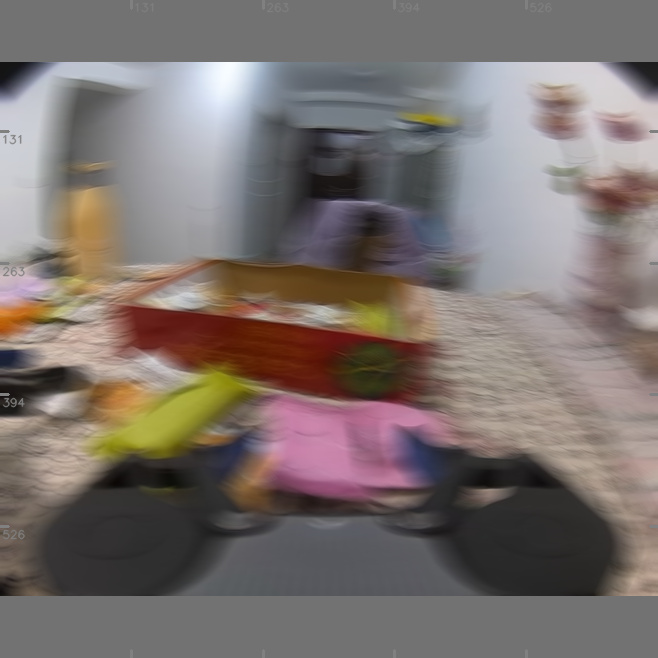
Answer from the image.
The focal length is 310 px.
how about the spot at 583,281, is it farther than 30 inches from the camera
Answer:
no
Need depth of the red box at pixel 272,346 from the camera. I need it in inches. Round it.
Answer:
10 inches
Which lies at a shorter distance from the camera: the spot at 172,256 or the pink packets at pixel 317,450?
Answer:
the pink packets at pixel 317,450
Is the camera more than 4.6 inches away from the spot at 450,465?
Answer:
no
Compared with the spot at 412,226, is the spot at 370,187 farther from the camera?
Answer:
yes
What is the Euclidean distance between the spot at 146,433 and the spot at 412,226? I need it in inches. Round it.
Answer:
47 inches
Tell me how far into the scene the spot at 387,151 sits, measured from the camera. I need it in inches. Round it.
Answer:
148 inches
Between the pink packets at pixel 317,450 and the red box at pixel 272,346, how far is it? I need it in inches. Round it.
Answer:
4 inches
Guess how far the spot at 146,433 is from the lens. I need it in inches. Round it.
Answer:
6 inches
